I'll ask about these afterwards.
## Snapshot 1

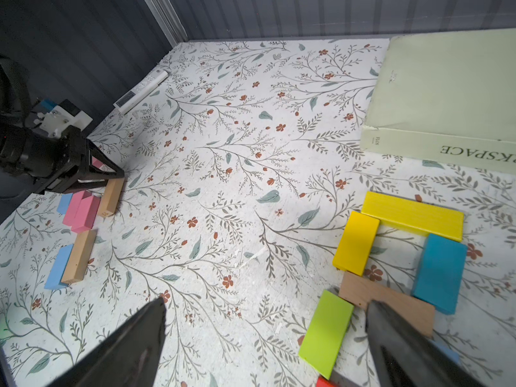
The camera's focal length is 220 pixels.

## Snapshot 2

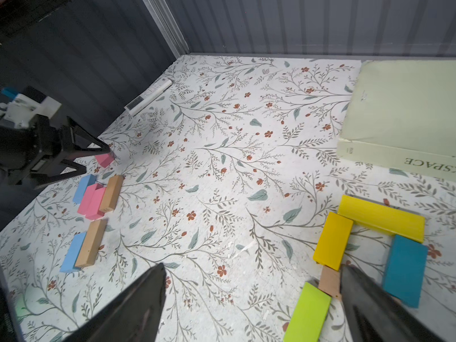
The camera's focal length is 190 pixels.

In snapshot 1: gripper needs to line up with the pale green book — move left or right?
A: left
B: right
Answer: B: right
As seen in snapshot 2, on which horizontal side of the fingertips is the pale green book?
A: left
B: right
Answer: B: right
